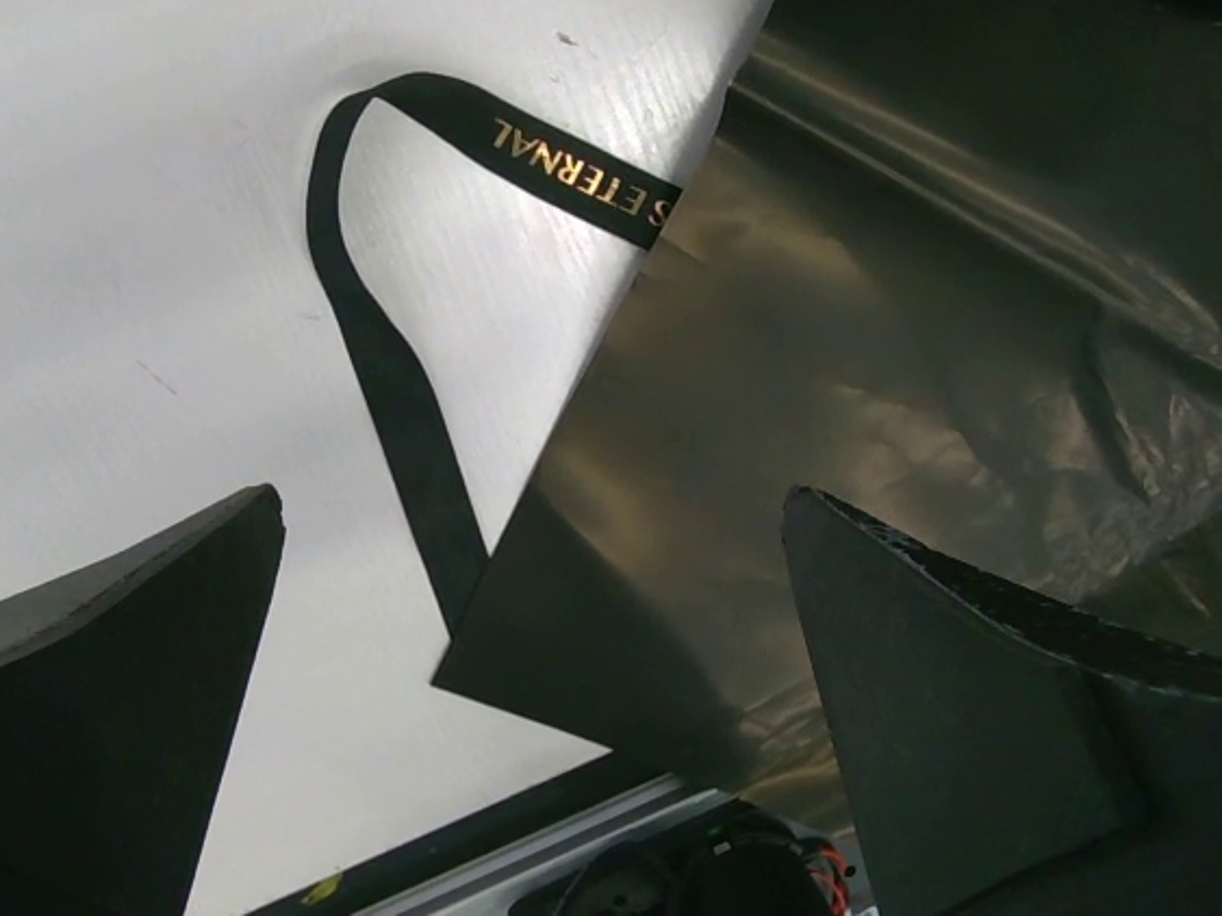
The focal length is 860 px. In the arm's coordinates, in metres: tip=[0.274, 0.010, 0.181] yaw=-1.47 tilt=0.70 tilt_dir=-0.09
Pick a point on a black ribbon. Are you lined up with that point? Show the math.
Black ribbon: pixel (574, 176)
Where the gripper would land if lowered straight down: (462, 363)
Gap right in the picture ≈ 0.040 m
Gap up in the picture ≈ 0.066 m
Picture right, in the arm's axes = (cos(yaw), sin(yaw)) = (cos(-1.47), sin(-1.47)) = (0.101, -0.995)
Picture up, in the arm's axes = (-sin(yaw), cos(yaw)) = (0.995, 0.101)
Move = gap right · picture right + gap up · picture up = 0.040 · (0.101, -0.995) + 0.066 · (0.995, 0.101) = (0.070, -0.033) m
Goal = tip + move = (0.274, 0.010) + (0.070, -0.033) = (0.344, -0.023) m
Distance to move = √(0.070² + (-0.033)²) = 0.077 m
Lined up (within 0.02 m)? 0.077 ≥ 0.02, so no
